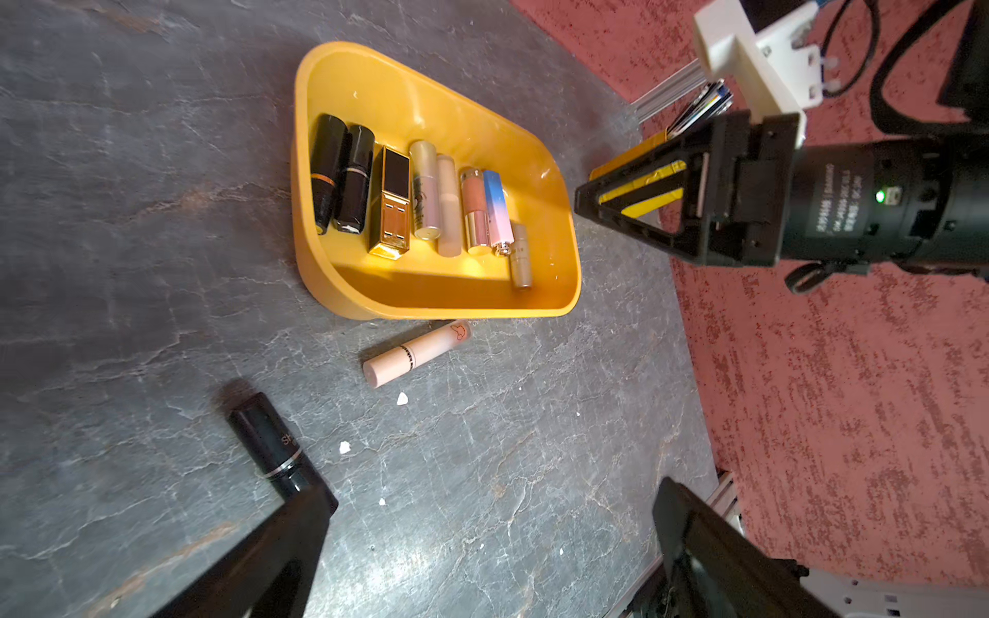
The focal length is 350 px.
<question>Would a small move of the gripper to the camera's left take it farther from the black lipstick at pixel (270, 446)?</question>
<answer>no</answer>
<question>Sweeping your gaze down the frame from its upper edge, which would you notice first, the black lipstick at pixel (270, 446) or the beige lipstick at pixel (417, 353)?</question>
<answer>the beige lipstick</answer>
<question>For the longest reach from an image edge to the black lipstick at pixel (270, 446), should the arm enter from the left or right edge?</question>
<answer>right</answer>
